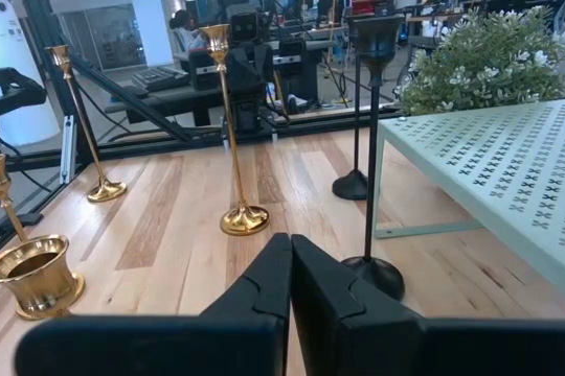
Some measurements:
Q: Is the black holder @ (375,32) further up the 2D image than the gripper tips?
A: Yes.
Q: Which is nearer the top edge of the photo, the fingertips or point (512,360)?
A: The fingertips.
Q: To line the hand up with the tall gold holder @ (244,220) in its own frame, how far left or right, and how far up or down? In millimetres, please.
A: Left: 28 mm / down: 137 mm.
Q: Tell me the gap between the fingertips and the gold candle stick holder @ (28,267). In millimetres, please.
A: 357 mm.
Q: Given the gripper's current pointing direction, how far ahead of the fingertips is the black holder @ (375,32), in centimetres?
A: 14.2 cm.
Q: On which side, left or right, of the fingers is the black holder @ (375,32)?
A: Right.
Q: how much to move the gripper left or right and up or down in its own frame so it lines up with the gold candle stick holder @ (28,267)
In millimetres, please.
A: Left: 251 mm / down: 146 mm.
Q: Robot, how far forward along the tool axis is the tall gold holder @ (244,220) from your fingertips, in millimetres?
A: 303 mm.
